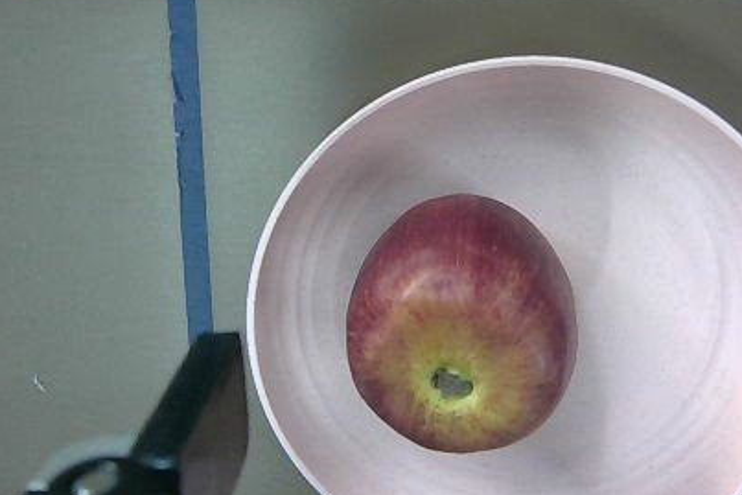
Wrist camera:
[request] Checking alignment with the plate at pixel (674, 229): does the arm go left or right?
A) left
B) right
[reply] B
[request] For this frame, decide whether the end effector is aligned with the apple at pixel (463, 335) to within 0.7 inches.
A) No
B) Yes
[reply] A
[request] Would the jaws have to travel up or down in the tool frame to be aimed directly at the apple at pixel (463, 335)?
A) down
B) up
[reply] A
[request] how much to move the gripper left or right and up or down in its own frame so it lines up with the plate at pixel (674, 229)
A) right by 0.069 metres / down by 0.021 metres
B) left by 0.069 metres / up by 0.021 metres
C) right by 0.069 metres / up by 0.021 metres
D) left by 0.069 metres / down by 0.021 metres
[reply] A
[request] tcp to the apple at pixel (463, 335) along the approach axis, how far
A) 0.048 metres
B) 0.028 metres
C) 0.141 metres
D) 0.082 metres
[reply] D
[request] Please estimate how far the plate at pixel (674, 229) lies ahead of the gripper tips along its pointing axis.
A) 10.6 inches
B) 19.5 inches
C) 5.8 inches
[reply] C
